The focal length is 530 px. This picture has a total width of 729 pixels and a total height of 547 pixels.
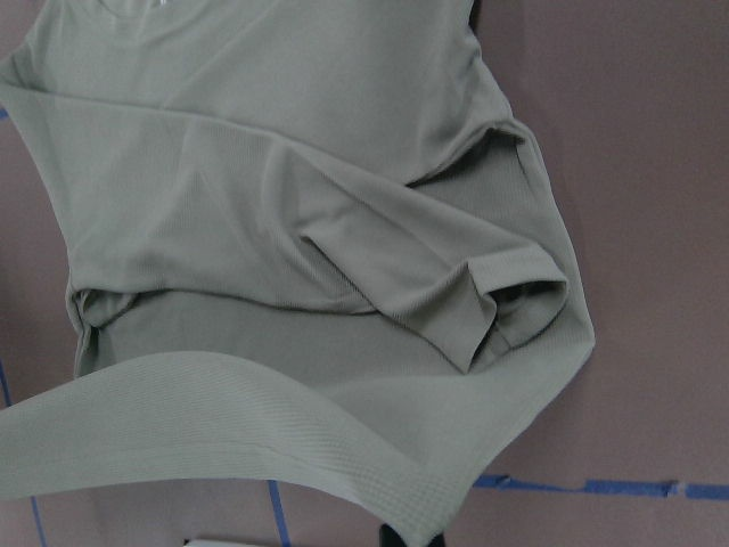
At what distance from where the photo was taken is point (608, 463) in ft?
1.153

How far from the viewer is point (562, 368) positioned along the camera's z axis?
341 mm

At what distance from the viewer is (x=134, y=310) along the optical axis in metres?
0.525

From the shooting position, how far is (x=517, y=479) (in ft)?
1.249

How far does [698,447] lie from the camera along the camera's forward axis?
1.073 ft

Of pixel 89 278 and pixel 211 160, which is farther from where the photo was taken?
pixel 89 278

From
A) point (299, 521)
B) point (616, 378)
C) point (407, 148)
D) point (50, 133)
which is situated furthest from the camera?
point (50, 133)

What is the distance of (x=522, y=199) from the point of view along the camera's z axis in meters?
0.348

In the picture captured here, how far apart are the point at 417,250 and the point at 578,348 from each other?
0.127 metres

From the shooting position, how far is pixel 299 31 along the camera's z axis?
1.306 ft

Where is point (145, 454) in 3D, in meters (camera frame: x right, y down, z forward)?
(-0.113, 0.094, 0.270)

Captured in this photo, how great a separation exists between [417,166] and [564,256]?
0.117m

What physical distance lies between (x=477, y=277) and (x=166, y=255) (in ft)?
0.969

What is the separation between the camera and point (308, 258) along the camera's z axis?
0.426 meters

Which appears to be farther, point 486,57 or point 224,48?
point 224,48

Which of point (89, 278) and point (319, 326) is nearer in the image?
point (319, 326)

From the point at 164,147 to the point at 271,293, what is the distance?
6.62 inches

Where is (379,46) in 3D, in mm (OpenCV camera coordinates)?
(10, -160, 373)

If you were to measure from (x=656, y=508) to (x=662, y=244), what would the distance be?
0.173 meters

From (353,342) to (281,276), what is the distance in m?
0.083

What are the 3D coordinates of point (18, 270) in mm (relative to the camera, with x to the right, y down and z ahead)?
(-397, -1, 600)

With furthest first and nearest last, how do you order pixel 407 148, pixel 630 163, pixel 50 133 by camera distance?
pixel 50 133 → pixel 407 148 → pixel 630 163

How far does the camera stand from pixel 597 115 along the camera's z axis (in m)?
0.324
